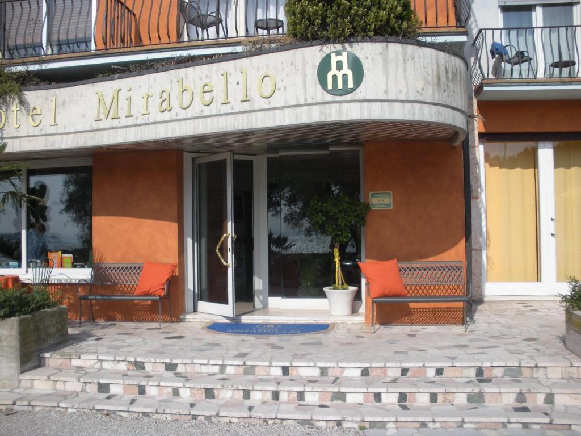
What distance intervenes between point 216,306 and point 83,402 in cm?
287

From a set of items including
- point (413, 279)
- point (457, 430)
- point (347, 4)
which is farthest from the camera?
point (413, 279)

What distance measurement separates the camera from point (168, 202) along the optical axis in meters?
7.62

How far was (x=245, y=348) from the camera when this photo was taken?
5.82 meters

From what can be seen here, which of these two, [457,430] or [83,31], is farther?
[83,31]

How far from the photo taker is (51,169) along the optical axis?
28.8ft

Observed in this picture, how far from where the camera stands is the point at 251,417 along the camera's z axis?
176 inches

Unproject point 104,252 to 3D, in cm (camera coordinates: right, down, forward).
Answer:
(-293, 55, 792)

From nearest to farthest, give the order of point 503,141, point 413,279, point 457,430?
point 457,430, point 413,279, point 503,141

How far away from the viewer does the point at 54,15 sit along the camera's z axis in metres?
8.91

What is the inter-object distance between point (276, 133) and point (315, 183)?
186 centimetres

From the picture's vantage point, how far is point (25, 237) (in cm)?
884

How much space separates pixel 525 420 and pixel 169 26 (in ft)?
25.0

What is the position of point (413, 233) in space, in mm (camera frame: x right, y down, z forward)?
(1732, 212, 7086)

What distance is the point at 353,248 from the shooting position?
7.67 meters

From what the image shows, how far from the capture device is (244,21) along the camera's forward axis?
8.33 metres

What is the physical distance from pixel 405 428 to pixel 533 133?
246 inches

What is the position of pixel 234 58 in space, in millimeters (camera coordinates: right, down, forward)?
(-675, -1928, 6066)

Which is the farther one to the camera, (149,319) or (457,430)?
(149,319)

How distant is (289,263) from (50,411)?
4105 mm

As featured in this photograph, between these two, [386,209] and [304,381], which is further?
[386,209]

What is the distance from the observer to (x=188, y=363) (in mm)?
5316

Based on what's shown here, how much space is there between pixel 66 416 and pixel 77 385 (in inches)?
20.2
